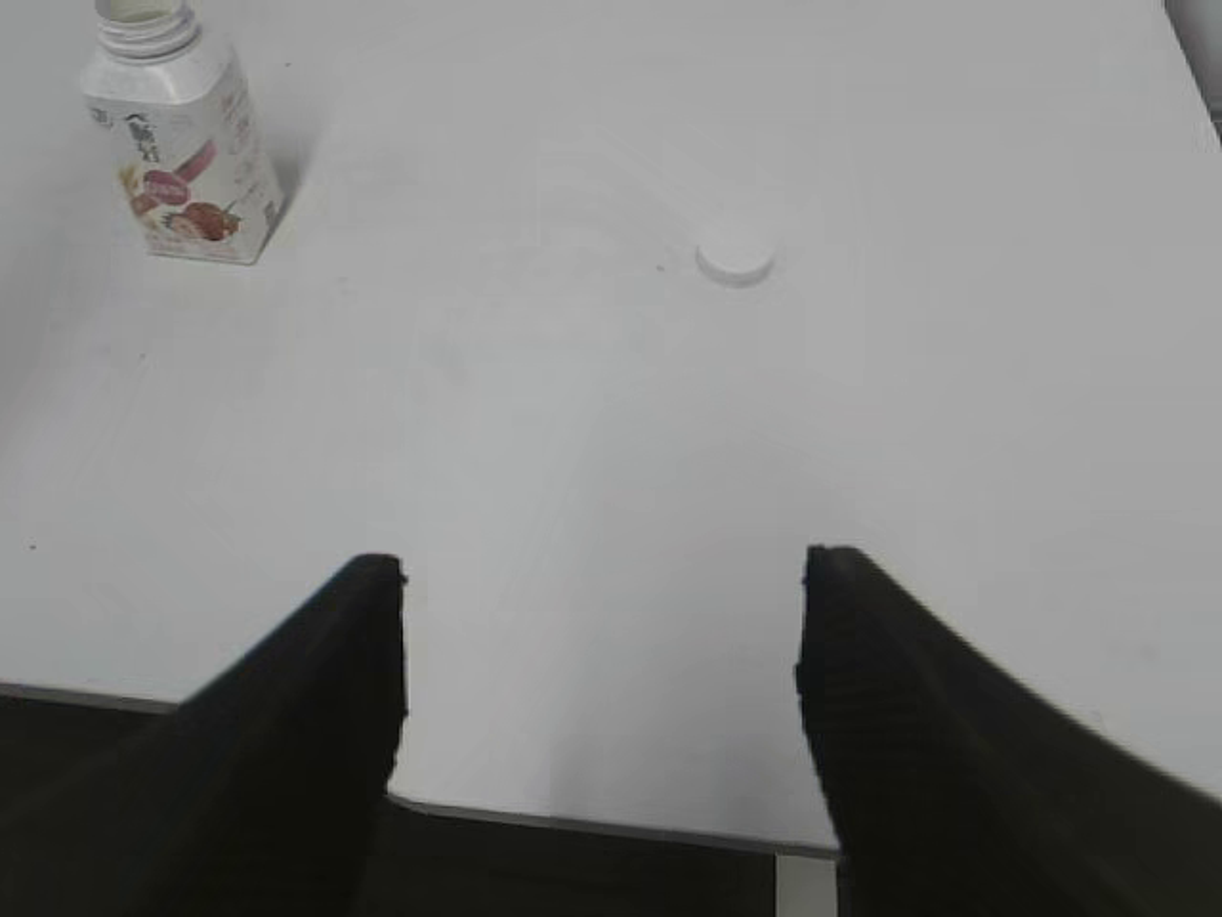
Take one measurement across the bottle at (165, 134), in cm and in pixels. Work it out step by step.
Physical span ≈ 6.2 cm
Opposite edges: (114, 152), (251, 106)
Span in the image = √((251 − 114)² + (152 − 106)²) = 145 px
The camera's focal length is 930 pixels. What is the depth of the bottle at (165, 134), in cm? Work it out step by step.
Depth = focal length × physical span / span in the image = 930 × 6.2 / 145 = 39.8 cm
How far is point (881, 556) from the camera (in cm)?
38.7
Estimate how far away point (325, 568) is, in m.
0.375
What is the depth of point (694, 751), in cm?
33.9
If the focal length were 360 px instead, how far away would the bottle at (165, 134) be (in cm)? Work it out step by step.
Depth = focal length × physical span / span in the image = 360 × 6.2 / 145 = 15.4 cm
